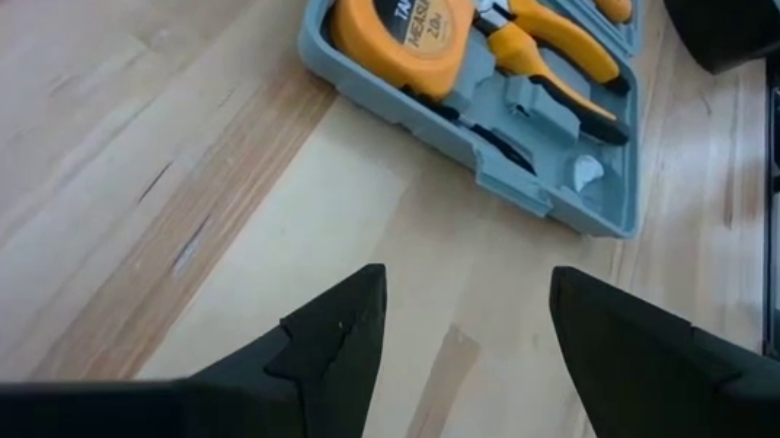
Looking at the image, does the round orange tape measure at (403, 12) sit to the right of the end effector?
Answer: No
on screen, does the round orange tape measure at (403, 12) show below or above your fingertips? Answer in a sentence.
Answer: The round orange tape measure at (403, 12) appears above the fingertips in the image.
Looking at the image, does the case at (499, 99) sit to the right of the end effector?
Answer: Yes
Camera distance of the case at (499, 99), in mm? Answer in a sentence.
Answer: It's roughly 243 mm from the lens.
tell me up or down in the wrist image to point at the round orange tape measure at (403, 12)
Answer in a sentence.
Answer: Go up to aim at the round orange tape measure at (403, 12).
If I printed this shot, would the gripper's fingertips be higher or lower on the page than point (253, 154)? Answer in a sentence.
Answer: In the shot, the gripper's fingertips appear lower than point (253, 154).
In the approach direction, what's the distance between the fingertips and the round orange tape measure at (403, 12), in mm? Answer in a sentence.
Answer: I'd say 110 mm.
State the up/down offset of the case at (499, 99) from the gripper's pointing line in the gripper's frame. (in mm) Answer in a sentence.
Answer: Go 23 mm up.
